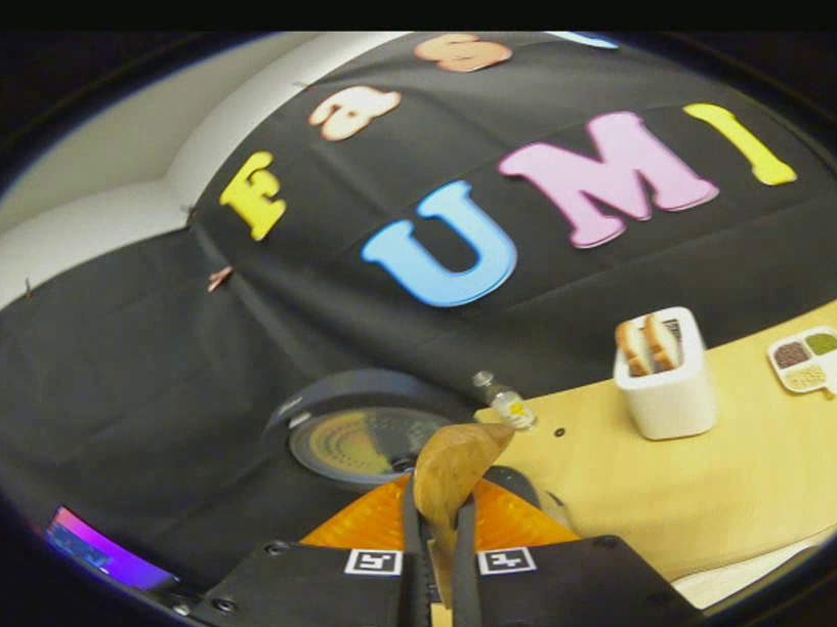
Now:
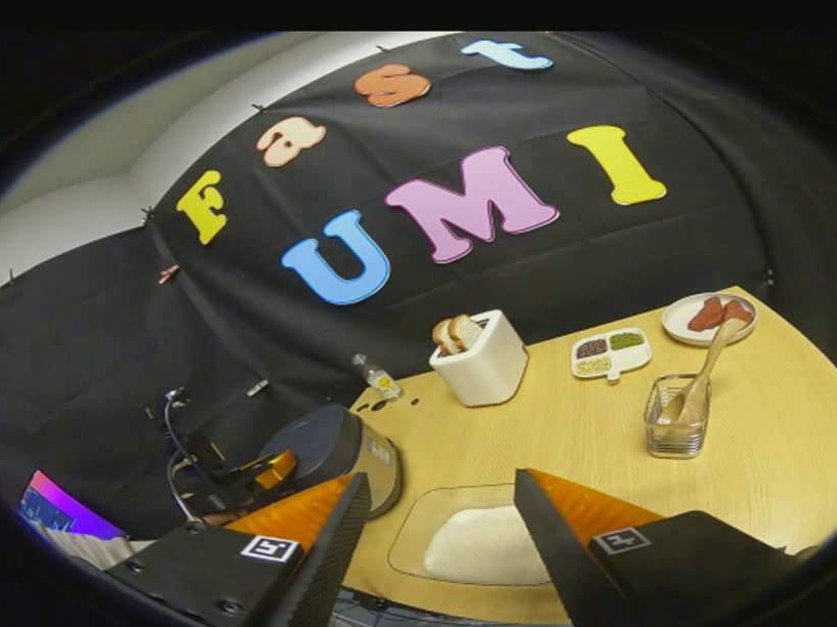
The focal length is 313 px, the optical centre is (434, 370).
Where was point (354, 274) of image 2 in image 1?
[466, 264]
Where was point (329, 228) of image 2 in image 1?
[426, 207]
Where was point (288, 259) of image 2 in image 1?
[371, 250]
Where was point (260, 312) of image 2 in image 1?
[337, 321]
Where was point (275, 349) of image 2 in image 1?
[356, 367]
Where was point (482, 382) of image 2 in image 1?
[691, 406]
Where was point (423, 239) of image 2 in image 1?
[558, 216]
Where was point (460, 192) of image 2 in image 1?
[597, 158]
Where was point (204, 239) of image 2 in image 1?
[258, 233]
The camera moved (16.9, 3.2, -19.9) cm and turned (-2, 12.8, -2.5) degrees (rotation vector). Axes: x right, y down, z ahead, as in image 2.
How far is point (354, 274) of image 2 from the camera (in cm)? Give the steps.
Same point in image 1: (466, 264)
Lens distortion: too large to triangulate
Depth by eye ≈ 82.6 cm
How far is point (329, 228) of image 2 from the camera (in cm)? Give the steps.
Same point in image 1: (426, 207)
Lens distortion: too large to triangulate
Depth by eye ≈ 73.7 cm
